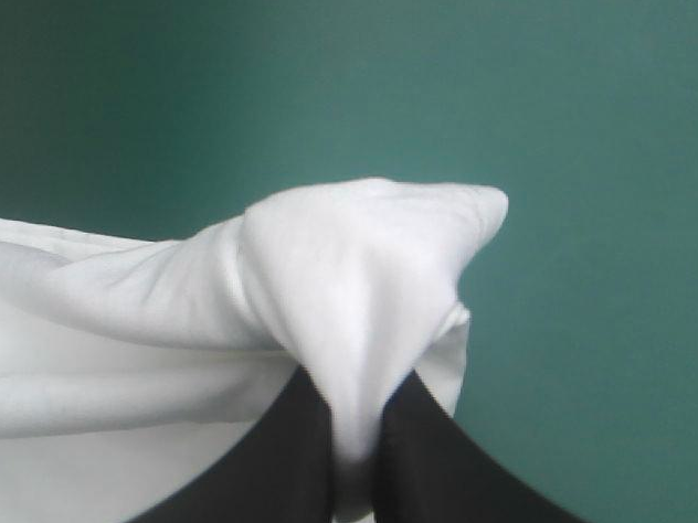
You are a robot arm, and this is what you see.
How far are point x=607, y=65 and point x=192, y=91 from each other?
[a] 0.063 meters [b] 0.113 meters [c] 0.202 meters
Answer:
c
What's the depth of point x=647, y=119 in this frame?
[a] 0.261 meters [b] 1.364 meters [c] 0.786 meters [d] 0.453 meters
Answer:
a
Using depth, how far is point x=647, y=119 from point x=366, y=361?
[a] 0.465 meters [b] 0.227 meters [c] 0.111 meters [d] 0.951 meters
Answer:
b
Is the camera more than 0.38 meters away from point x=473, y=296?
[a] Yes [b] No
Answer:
b
